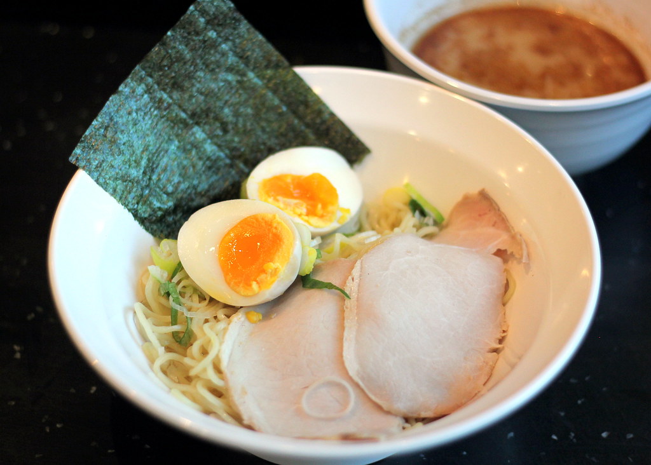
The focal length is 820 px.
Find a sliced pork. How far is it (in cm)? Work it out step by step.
Position in the image: (423, 324)
Endpoints: (406, 416), (437, 244)
Span in pixels = √((437 − 406)² + (416 − 244)²) = 175 px
Physical span ≈ 7.6 cm
Distance = focal length × physical span ÷ span in pixels = 820 × 7.6 ÷ 175 = 35.6 cm
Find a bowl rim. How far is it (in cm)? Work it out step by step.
Position in the image: (348, 448)
Endpoints: (102, 374), (590, 319)
Span in pixels = √((590 − 102)² + (374 − 319)²) = 491 px
Physical span ≈ 17.8 cm
Distance = focal length × physical span ÷ span in pixels = 820 × 17.8 ÷ 491 = 29.7 cm
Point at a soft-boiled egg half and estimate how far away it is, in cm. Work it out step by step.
Position in the image: (240, 251)
Endpoints: (178, 242), (300, 260)
Span in pixels = √((300 − 178)² + (260 − 242)²) = 123 px
Physical span ≈ 5.6 cm
Distance = focal length × physical span ÷ span in pixels = 820 × 5.6 ÷ 123 = 37.3 cm
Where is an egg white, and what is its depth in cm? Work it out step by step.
Position in the image: (208, 246)
Endpoints: (179, 231), (296, 274)
Span in pixels = √((296 − 179)² + (274 − 231)²) = 125 px
Physical span ≈ 5.7 cm
Distance = focal length × physical span ÷ span in pixels = 820 × 5.7 ÷ 125 = 37.4 cm
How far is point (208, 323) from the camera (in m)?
0.37
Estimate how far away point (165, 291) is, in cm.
37.3
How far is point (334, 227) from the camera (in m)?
0.41
